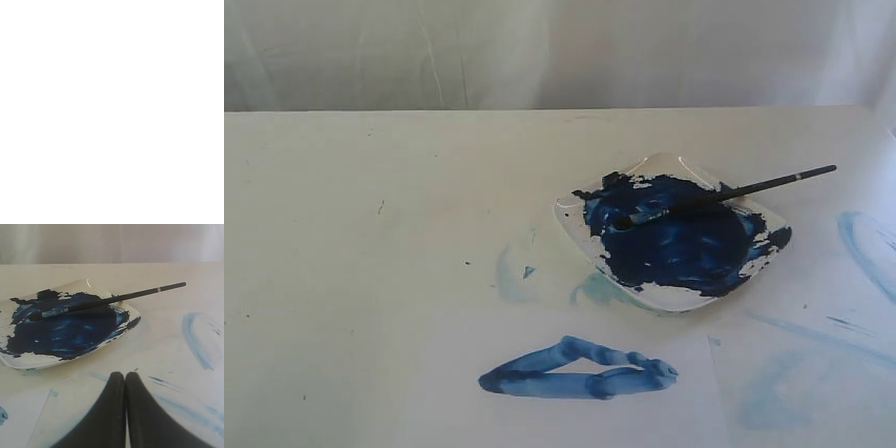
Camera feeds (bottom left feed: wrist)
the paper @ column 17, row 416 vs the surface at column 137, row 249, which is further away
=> the surface at column 137, row 249
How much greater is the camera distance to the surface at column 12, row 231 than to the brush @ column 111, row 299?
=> about 282 millimeters
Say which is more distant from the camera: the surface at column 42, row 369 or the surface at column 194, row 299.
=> the surface at column 194, row 299
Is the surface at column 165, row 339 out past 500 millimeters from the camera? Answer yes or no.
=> no
